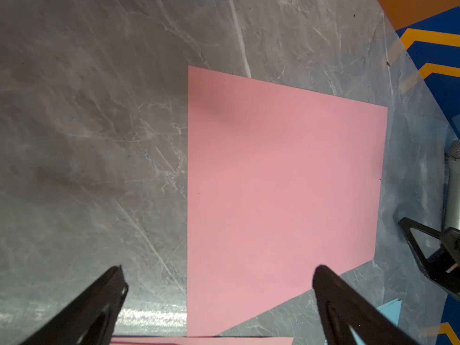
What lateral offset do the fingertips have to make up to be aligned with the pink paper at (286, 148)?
I'd say 66 millimeters right.

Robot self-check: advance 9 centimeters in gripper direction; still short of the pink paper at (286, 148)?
Yes

